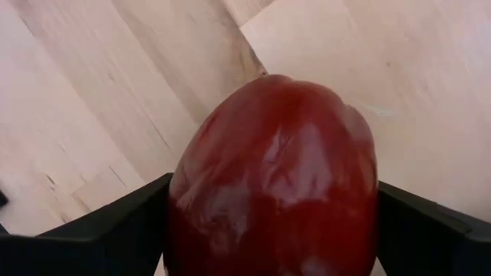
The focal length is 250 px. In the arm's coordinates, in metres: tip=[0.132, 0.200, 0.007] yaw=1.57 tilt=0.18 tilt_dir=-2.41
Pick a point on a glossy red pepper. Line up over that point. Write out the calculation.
Glossy red pepper: pixel (277, 176)
Spot straight below the gripper: (267, 182)
Offset right in the picture: about 0.003 m
Offset up in the picture: about 0.018 m
Picture right, in the arm's axes = (cos(yaw), sin(yaw)) = (cos(1.57), sin(1.57)) = (0.001, 1.000)
Picture up, in the arm's axes = (-sin(yaw), cos(yaw)) = (-1.000, 0.001)
Move = offset right * picture right + offset up * picture up = 0.003 * (0.001, 1.000) + 0.018 * (-1.000, 0.001) = (-0.018, 0.003) m
Goal = tip + move = (0.132, 0.200) + (-0.018, 0.003) = (0.114, 0.203) m
Length of the move = sqrt((-0.018)^2 + 0.003^2) = 0.018 m
Already lined up (within 0.02 m)? 0.018 < 0.02, so yes
